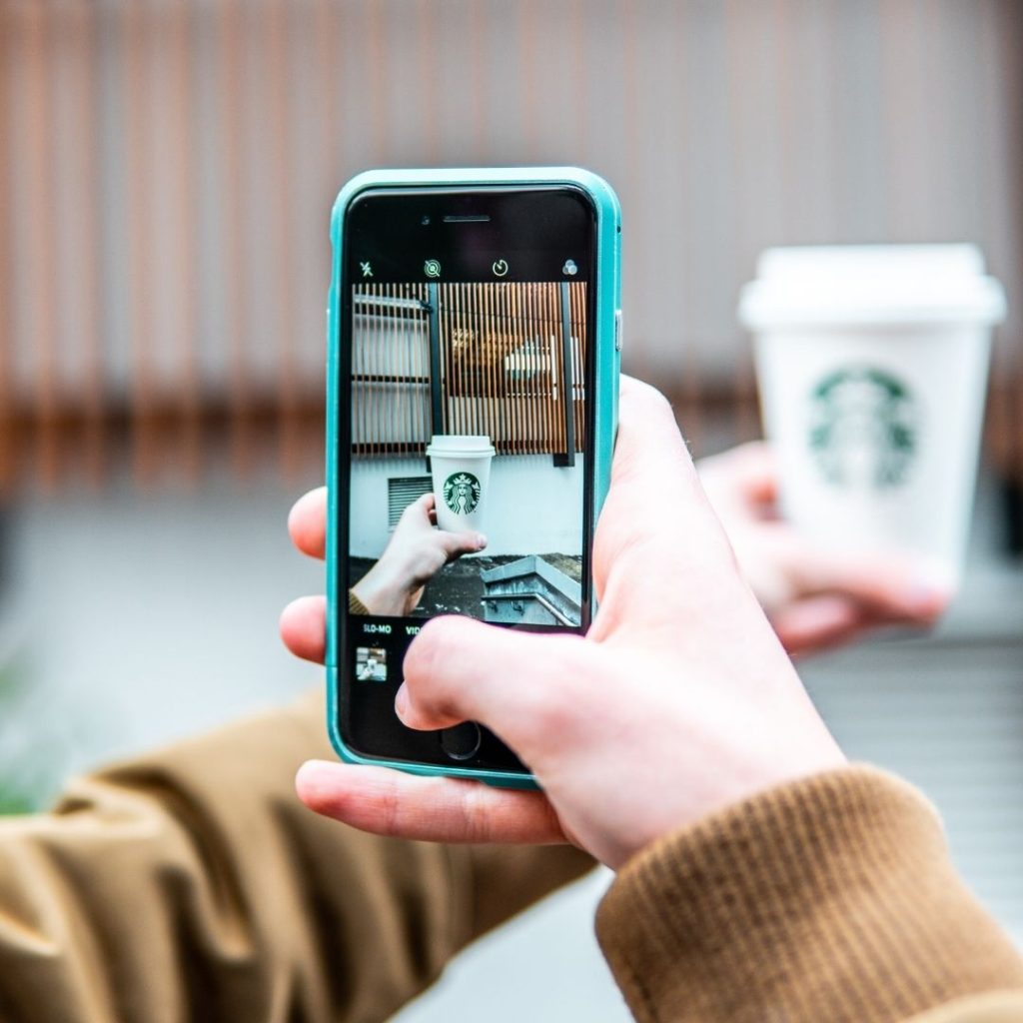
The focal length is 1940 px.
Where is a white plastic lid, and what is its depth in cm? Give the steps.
Pixel: (871, 288)
Endpoints: (742, 290), (1000, 286)
Size in pixels = √((1000 - 742)² + (290 - 286)²) = 258 px
True size ≈ 9.5 cm
Distance = focal length · true size / size in pixels = 1940 · 9.5 / 258 = 71.4 cm
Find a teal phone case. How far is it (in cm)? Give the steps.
Pixel: (600, 387)
Endpoints: (381, 765), (528, 167)
Size in pixels = √((528 - 381)² + (765 - 167)²) = 616 px
True size ≈ 13.8 cm
Distance = focal length · true size / size in pixels = 1940 · 13.8 / 616 = 43.5 cm
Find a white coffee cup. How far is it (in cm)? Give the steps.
Pixel: (877, 392)
Endpoints: (855, 248), (938, 579)
Size in pixels = √((938 - 855)² + (579 - 248)²) = 341 px
True size ≈ 12.0 cm
Distance = focal length · true size / size in pixels = 1940 · 12.0 / 341 = 68.3 cm
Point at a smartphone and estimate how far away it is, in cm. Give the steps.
Pixel: (464, 429)
Endpoints: (418, 771), (500, 173)
Size in pixels = √((500 - 418)² + (771 - 173)²) = 604 px
True size ≈ 13.5 cm
Distance = focal length · true size / size in pixels = 1940 · 13.5 / 604 = 43.4 cm
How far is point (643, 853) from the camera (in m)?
0.37
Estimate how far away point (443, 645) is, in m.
0.40
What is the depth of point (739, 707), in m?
0.38
